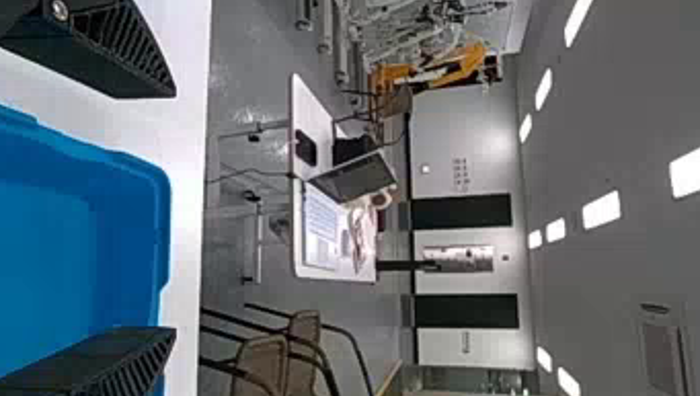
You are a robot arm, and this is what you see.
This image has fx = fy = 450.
pixel (x=419, y=171) depth (from camera)	7.29 m
measured distance pixel (x=662, y=214) to pixel (x=491, y=312)	4.14 m
measured depth of pixel (x=698, y=148)	3.04 m
